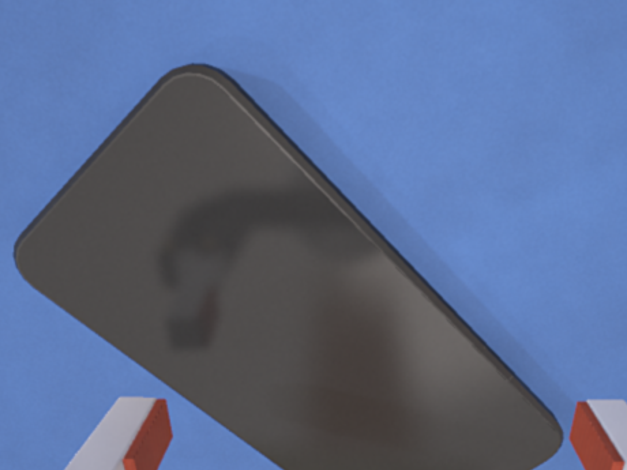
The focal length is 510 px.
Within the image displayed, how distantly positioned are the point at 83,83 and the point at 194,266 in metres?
0.048

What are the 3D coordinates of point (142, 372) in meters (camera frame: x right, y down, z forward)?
(-0.050, 0.041, 0.154)

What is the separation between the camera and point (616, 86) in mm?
116

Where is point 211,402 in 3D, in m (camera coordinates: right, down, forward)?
(-0.029, 0.048, 0.146)

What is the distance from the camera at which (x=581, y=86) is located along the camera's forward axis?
0.116 m

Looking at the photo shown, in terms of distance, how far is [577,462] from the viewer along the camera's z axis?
160 millimetres

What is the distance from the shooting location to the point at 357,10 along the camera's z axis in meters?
0.114

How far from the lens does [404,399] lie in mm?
143

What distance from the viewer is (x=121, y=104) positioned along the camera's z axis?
12.4 cm

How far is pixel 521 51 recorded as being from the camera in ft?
0.375

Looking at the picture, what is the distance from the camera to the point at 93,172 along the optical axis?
12.2 centimetres

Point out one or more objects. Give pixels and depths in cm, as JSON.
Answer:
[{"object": "phone", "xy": [282, 311], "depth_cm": 13.4}]
